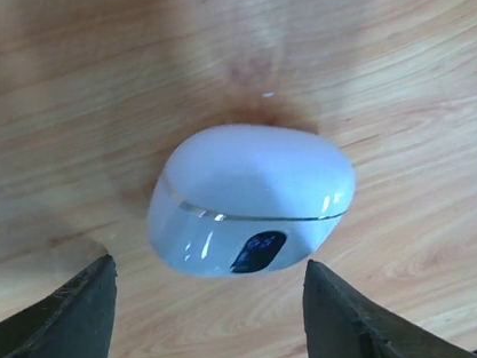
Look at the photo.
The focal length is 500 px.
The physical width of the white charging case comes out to five centimetres.
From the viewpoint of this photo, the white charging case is eleven centimetres away.
